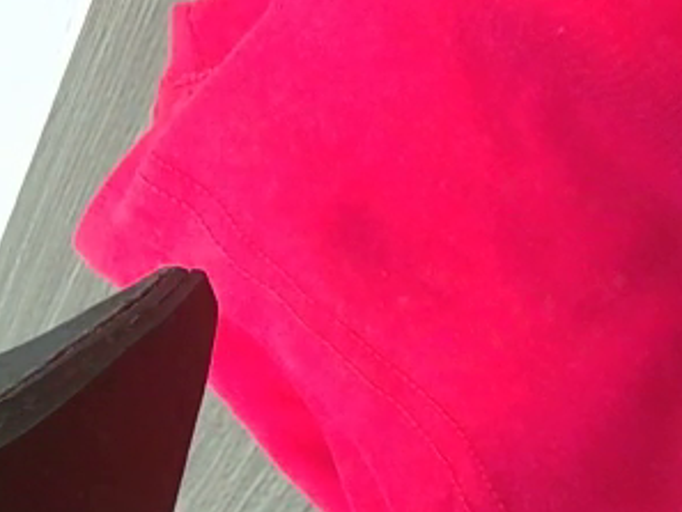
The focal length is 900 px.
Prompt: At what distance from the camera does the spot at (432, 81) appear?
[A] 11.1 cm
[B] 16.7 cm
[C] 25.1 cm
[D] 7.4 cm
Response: B

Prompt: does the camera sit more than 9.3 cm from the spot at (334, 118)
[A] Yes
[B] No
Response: A

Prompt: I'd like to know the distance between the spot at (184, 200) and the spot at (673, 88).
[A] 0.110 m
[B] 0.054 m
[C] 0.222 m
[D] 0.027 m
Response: A

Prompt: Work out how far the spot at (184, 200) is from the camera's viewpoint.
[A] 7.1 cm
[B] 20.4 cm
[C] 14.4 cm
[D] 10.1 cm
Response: B

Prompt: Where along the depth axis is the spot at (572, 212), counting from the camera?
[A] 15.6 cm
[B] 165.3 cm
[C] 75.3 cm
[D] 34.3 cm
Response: A

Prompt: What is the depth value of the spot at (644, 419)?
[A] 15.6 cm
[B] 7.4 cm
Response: A

